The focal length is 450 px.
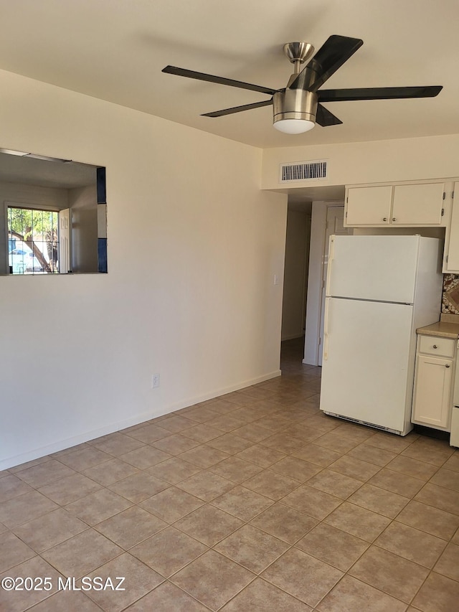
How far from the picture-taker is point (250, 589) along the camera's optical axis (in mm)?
1919

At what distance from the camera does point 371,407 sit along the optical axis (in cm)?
371

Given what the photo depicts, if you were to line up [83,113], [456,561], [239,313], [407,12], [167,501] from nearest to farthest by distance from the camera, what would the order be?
1. [407,12]
2. [456,561]
3. [167,501]
4. [83,113]
5. [239,313]

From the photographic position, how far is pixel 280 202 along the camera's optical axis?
4.97 metres

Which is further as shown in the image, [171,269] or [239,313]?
[239,313]

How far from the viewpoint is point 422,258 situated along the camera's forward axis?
3480mm

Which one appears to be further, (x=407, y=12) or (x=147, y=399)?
(x=147, y=399)

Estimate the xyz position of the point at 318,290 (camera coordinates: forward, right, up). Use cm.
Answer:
(580, 114, 20)

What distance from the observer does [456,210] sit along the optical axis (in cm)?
360

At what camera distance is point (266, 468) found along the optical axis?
3004 millimetres

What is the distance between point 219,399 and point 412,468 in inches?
74.6

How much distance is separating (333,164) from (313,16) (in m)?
2.37

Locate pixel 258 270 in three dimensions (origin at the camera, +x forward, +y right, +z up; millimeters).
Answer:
(4785, 310, 382)

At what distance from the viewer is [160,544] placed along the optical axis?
2.19 metres

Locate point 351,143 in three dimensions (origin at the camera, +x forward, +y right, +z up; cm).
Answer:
(404, 109, 146)

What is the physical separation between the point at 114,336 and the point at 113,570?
69.5 inches

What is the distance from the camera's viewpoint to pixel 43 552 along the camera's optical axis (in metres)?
2.11

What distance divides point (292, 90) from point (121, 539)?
231cm

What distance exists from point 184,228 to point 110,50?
175 centimetres

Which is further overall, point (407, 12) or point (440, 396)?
point (440, 396)

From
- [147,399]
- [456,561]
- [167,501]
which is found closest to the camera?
[456,561]

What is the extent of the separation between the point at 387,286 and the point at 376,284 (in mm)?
97

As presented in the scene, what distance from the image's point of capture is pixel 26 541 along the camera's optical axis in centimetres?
219
